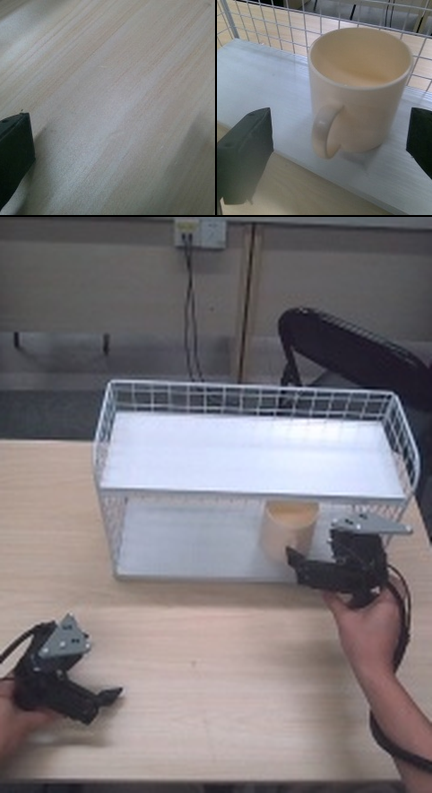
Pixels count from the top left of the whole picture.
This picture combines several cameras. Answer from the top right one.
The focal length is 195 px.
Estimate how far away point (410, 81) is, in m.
0.272
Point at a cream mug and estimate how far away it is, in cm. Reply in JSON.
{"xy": [358, 89], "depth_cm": 12.6}
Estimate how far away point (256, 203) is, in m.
0.181
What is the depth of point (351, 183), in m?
0.175
